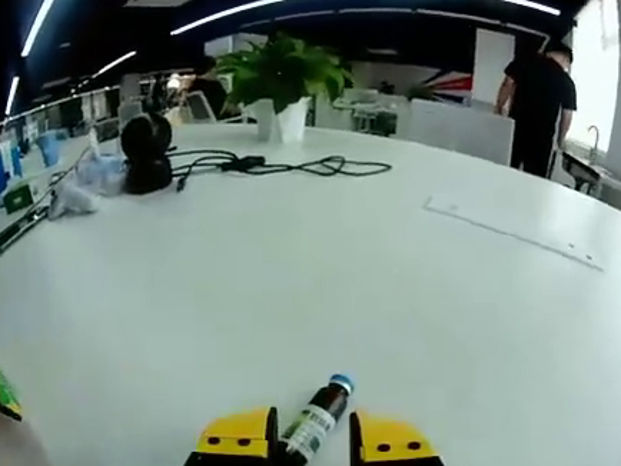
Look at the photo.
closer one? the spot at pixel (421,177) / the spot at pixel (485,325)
The spot at pixel (485,325).
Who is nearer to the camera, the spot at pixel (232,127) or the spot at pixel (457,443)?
The spot at pixel (457,443).
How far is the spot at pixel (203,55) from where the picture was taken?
204.0 in.
